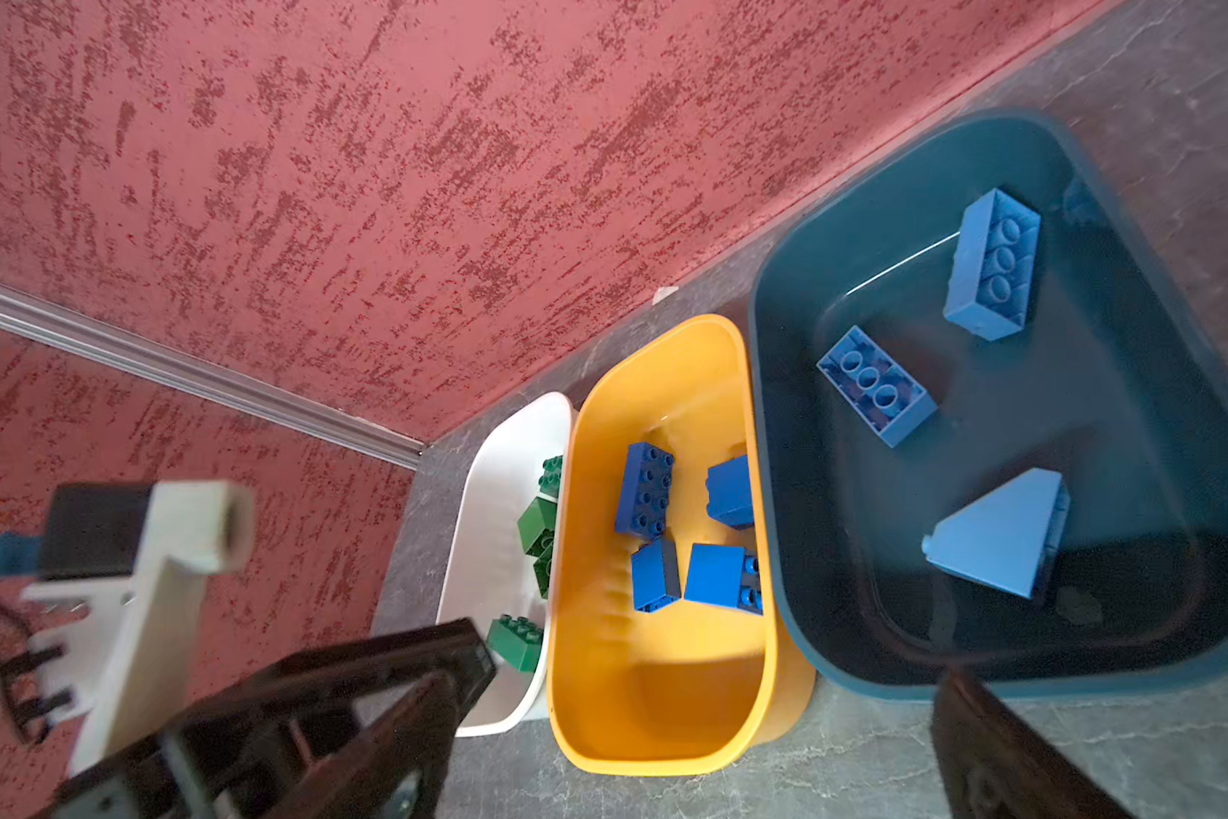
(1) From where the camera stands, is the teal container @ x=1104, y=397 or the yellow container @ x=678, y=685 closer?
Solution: teal container
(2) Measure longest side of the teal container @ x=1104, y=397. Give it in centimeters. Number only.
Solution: 24.6
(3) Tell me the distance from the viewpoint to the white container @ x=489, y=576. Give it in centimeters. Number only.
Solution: 45.6
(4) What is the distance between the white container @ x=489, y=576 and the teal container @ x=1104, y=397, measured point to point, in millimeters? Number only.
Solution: 462
